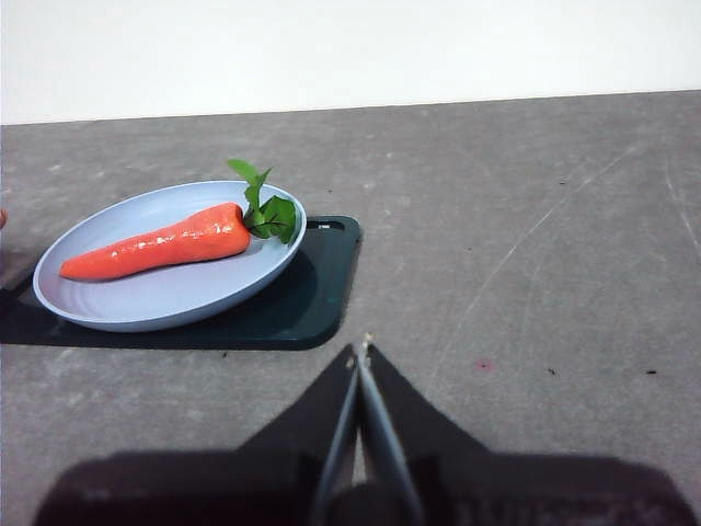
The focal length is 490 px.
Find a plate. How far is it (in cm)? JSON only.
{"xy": [169, 296], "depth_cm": 36.0}
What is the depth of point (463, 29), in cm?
67.6
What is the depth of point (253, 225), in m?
0.389
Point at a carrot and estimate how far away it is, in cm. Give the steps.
Pixel: (215, 232)
Edge pixels: (77, 279), (244, 223)
Size in the image = sqrt((244 - 77)^2 + (279 - 223)^2) = 176 px
Physical size ≈ 12.8 cm
Depth = focal length * physical size / size in the image = 490 * 12.8 / 176 = 35.6 cm
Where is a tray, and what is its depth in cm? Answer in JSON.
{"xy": [296, 312], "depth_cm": 33.7}
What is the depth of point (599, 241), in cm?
38.6
